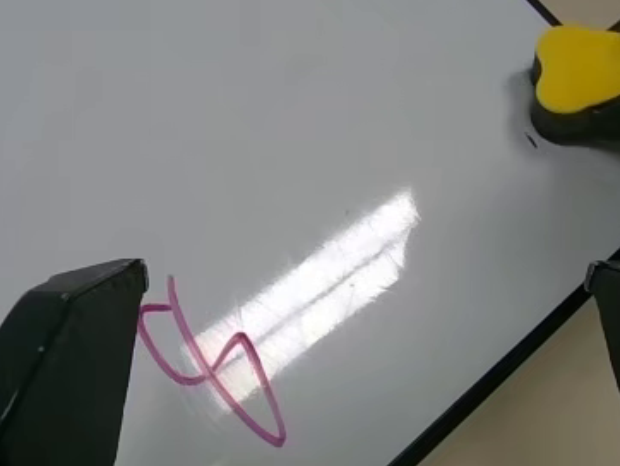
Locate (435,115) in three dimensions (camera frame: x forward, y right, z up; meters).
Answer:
(0.225, 0.042, 0.039)

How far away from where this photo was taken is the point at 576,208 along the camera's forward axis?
22.1cm

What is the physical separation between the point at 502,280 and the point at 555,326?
20 mm

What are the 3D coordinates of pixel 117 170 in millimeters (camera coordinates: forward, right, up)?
(184, -52, 17)

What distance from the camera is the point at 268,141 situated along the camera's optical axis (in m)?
0.202

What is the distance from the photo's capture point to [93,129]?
0.616ft

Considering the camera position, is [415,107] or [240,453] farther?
[415,107]

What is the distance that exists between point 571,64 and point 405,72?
0.186 feet

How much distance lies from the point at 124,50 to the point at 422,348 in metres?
0.123

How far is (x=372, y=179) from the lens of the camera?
20.6 centimetres

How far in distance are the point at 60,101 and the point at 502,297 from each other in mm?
138

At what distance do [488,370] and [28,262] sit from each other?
123 mm

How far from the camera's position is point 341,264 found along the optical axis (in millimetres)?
189

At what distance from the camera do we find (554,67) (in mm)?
229

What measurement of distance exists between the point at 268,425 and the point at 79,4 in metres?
0.138

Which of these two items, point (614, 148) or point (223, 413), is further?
point (614, 148)

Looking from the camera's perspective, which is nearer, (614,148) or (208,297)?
(208,297)

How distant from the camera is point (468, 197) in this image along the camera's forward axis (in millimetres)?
212

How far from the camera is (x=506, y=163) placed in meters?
0.223

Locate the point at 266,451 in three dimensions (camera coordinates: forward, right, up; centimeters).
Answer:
(16.1, -1.0, -5.2)

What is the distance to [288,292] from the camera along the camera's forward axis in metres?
0.182
